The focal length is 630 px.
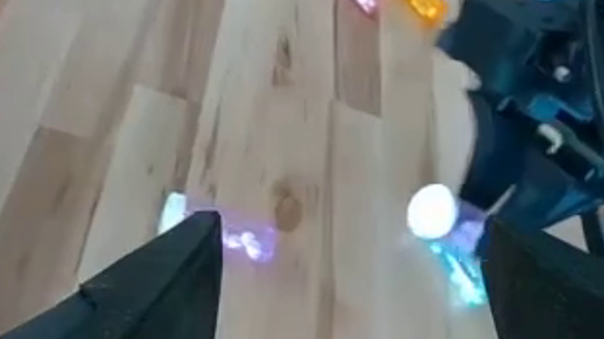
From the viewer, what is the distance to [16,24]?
372mm

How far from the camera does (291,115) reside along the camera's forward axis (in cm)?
42.6

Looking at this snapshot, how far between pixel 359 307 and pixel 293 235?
5.7cm

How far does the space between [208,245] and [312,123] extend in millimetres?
344

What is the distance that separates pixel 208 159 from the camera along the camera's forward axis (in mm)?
381

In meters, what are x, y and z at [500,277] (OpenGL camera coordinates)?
(0.032, -0.017, -0.101)

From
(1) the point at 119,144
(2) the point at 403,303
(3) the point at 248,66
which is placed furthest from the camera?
(3) the point at 248,66

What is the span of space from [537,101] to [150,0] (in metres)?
0.263

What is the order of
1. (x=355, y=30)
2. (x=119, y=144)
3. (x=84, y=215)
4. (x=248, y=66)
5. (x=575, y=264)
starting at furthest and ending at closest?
(x=355, y=30) → (x=248, y=66) → (x=119, y=144) → (x=84, y=215) → (x=575, y=264)

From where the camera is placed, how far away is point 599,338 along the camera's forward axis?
75 millimetres

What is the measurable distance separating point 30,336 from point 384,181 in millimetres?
377

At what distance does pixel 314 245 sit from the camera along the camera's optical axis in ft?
1.258

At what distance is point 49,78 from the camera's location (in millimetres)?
363

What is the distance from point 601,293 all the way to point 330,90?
386 millimetres

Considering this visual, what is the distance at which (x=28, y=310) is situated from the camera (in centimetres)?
29.9

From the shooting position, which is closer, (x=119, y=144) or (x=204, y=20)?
(x=119, y=144)

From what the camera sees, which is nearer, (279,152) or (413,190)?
(279,152)

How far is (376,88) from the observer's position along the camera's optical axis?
0.477 m

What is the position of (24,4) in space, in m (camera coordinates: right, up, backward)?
(-0.171, 0.101, -0.381)

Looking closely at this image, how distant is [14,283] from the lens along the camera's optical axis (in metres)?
0.302

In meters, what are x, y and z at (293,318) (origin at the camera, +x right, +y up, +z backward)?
(-0.005, -0.082, -0.353)

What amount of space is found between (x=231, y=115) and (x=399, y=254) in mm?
141

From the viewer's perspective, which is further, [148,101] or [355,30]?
[355,30]
